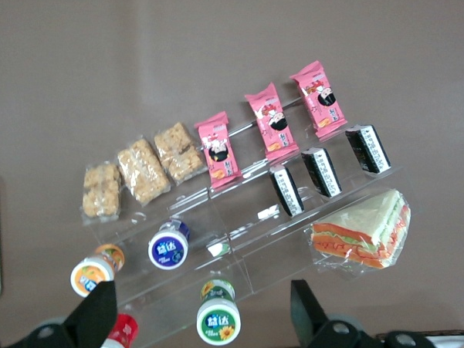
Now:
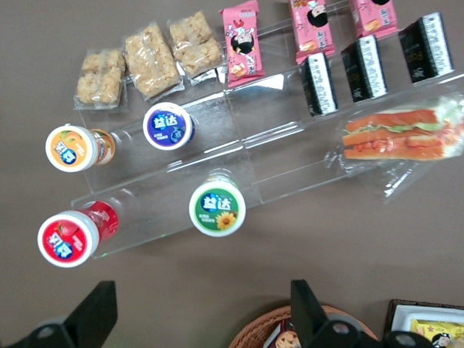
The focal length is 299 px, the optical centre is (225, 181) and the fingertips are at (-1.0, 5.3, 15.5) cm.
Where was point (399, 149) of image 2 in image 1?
[353, 254]
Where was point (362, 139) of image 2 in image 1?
[325, 240]
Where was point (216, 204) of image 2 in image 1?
[217, 321]
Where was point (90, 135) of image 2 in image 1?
[105, 264]
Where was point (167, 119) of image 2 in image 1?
[167, 245]
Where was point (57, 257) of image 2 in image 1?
out of view
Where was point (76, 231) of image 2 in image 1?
out of view
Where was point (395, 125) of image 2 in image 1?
[347, 236]
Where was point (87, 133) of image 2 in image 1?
[103, 264]
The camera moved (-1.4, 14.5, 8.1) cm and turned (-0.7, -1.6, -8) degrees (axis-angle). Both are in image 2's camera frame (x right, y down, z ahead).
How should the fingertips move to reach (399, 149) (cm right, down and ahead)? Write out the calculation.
Match in image 1: (353, 254)
Lens distortion: small
Without the rotation = (353, 254) rotated by (0.7, 1.6, 8) degrees = (351, 269)
Disparity in y = 269 − 149 = 120 px
Pixels from centre = 269 − 181 = 88 px
Depth = (focal length × move down − pixels from centre × move ahead) ÷ disparity = (299 × 14.5 − 88 × 8.1) ÷ 120 = (4335.5 − 712.8) ÷ 120 = 3622.7 ÷ 120 = 30.2 cm
Right of the camera ≈ 17.8 cm
Down from the camera ≈ -3.2 cm
From the fingertips = (right, down, depth) − fingertips = (17.8, -3.2, 30.2) − (-1.0, 5.3, 15.5) = (18.8, -8.5, 14.7) cm
Between the fingers? no
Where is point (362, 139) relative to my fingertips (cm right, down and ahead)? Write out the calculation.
Match in image 1: (325, 240)
Lens distortion: small
Without the rotation = (325, 240) rotated by (0.7, 1.6, 8) degrees = (325, 251)
Disparity in y = 251 − 139 = 112 px
Pixels from centre = 251 − 181 = 70 px
Depth = (focal length × move down − pixels from centre × move ahead) ÷ disparity = (299 × 14.5 − 70 × 8.1) ÷ 112 = (4335.5 − 567) ÷ 112 = 3768.5 ÷ 112 = 33.6 cm
Right of the camera ≈ 15.6 cm
Down from the camera ≈ -4.8 cm
From the fingertips = (right, down, depth) − fingertips = (15.6, -4.8, 33.6) − (-1.0, 5.3, 15.5) = (16.6, -10.1, 18.1) cm
Between the fingers? no
